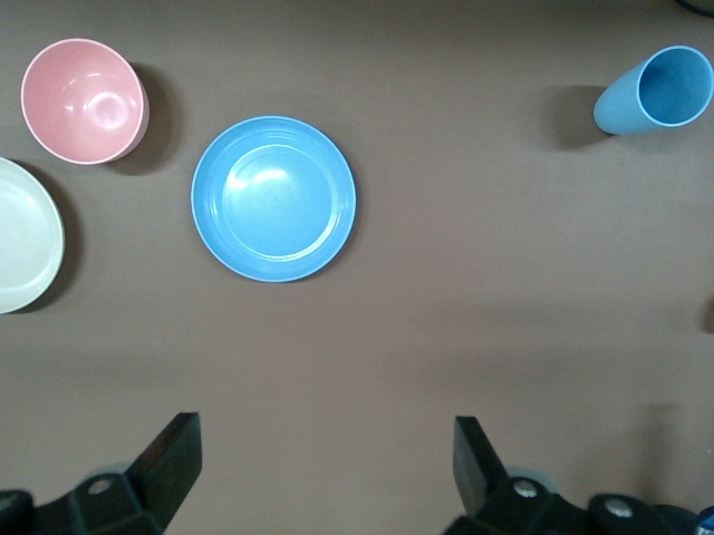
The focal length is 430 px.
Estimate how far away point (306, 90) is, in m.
0.529
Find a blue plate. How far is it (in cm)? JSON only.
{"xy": [273, 200], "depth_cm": 54.0}
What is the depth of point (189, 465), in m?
0.140
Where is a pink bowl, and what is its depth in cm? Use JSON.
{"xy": [85, 105], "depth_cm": 51.6}
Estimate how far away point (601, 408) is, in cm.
57.7
